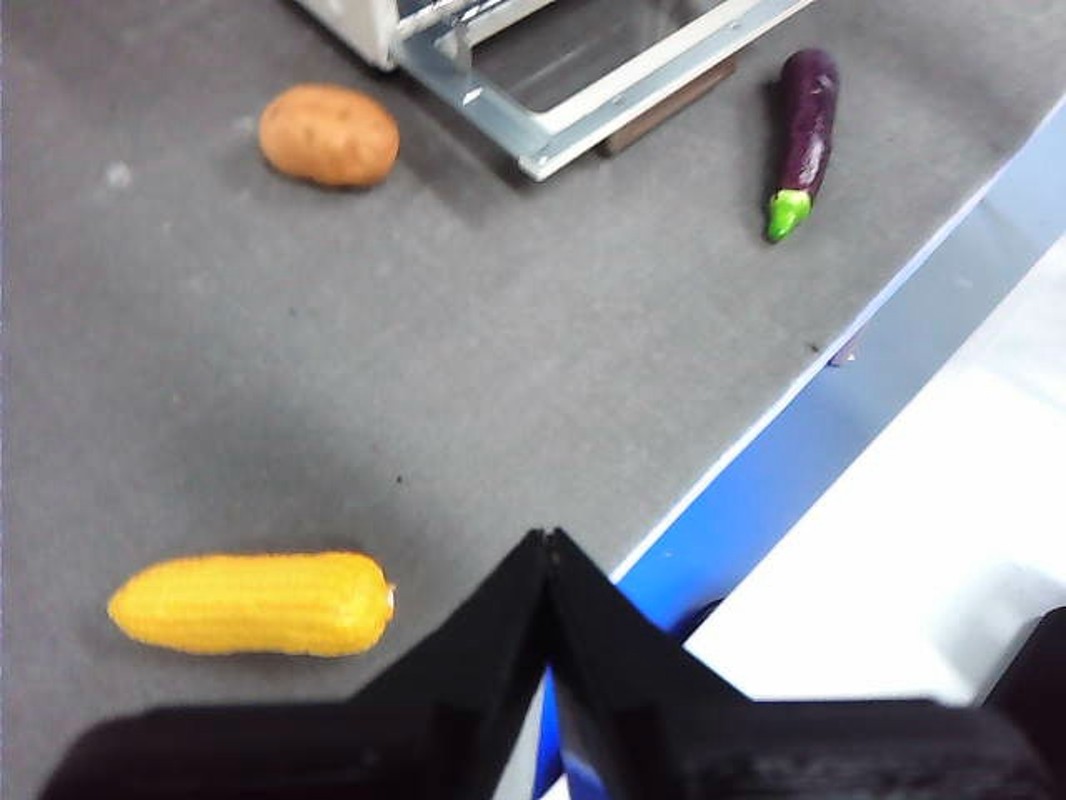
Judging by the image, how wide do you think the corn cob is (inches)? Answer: 1.8 in
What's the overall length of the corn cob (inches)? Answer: 5.3 in
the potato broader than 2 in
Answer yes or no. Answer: yes
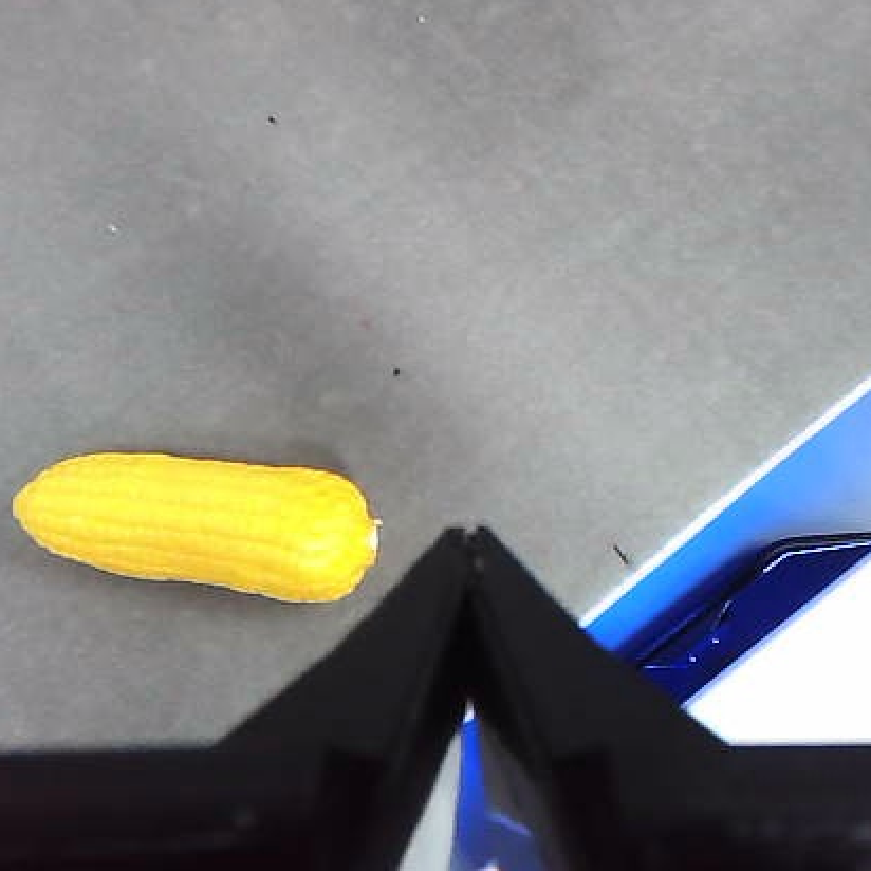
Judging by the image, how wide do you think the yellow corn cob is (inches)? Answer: 1.7 in
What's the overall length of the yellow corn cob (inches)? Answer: 5.3 in
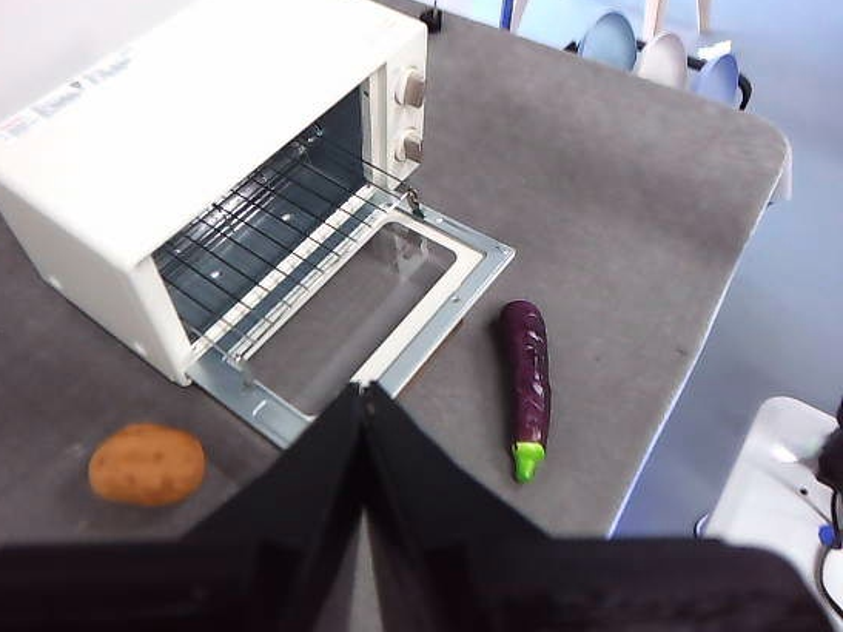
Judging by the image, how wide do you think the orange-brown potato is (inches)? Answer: 2.5 in
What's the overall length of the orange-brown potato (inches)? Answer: 3.7 in
